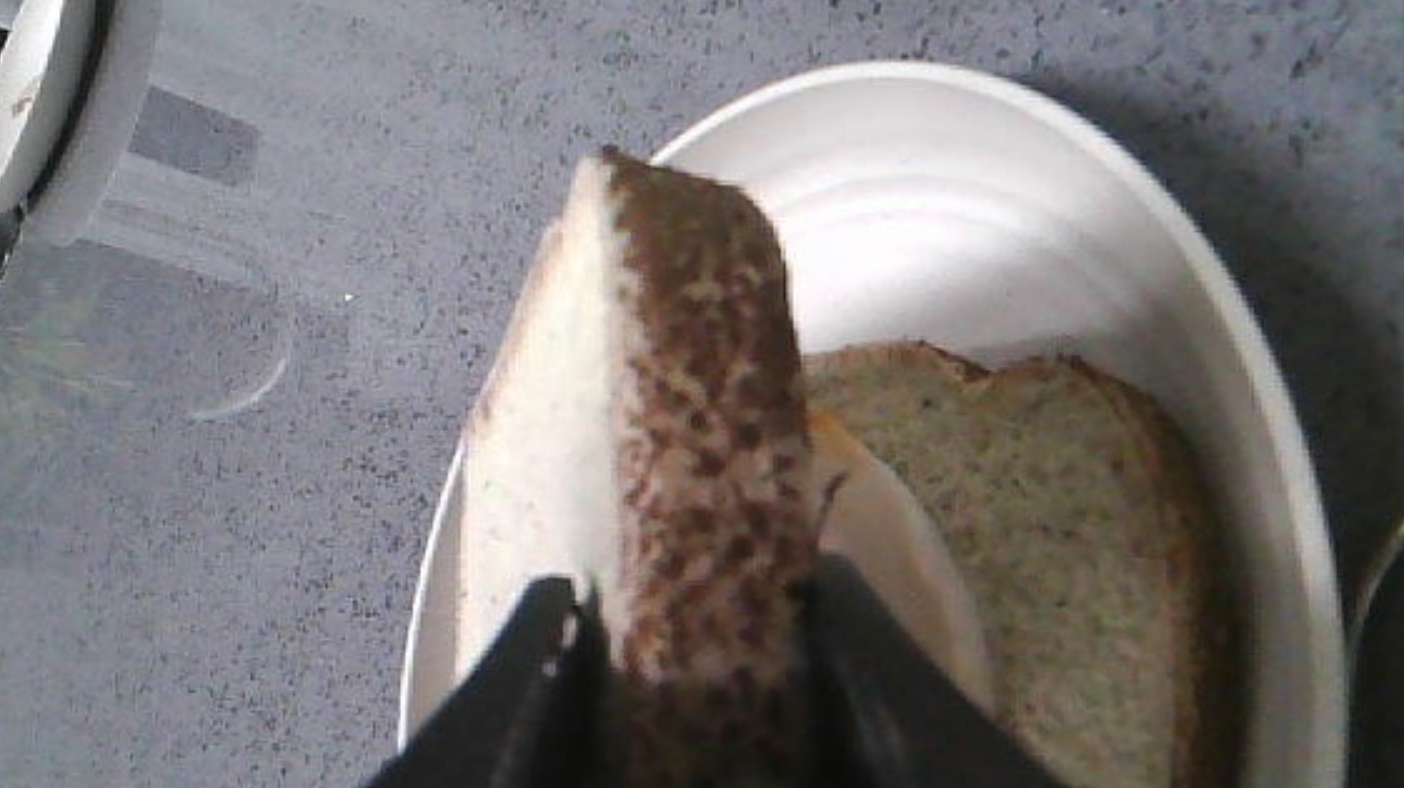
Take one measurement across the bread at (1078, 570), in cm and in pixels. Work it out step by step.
Physical span ≈ 3.1 cm
Edge pixels: (986, 624), (1202, 498)
Span in the image = √((1202 − 986)² + (624 − 498)²) = 250 px
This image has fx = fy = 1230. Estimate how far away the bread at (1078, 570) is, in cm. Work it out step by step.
Distance from the camera = focal length × physical span ÷ span in the image = 1230 × 3.1 ÷ 250 = 15.3 cm
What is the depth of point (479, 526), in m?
0.187
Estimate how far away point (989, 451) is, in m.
0.167
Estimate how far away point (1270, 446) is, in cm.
13.2
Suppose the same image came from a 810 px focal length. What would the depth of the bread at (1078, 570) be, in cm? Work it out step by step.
Distance from the camera = focal length × physical span ÷ span in the image = 810 × 3.1 ÷ 250 = 10.0 cm
